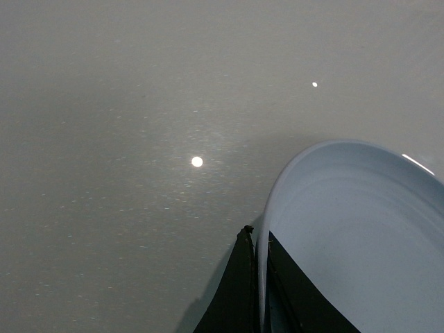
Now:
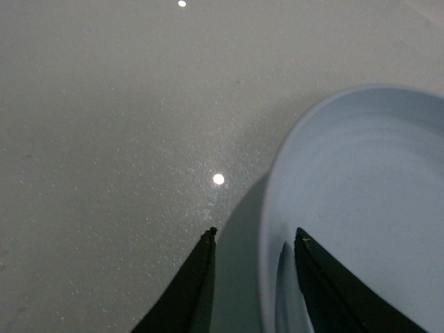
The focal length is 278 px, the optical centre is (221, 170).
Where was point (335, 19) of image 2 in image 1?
[261, 19]
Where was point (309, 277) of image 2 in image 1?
on the gripper
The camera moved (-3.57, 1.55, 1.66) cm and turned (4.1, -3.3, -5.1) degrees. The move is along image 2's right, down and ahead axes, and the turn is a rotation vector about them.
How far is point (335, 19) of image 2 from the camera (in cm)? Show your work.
Match in image 1: (261, 19)
Lens distortion: small
Without the rotation = (261, 19) rotated by (-4.1, 3.3, 5.1) degrees = (288, 47)
Parallax in x = 288 - 335 = -47 px
Pixels from centre = 288 - 221 = 67 px
Depth = (focal length * move right - pixels from centre * move ahead) / parallax = (278 * (-3.57) - 67 * 1.66) / (-47) = (-992.46 - 111.22) / (-47) = -1103.68 / (-47) = 23.5 cm
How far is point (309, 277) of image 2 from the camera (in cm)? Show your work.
Match in image 1: it moves with the camera, so can't triangulate
Depth by eye: about 8.3 cm
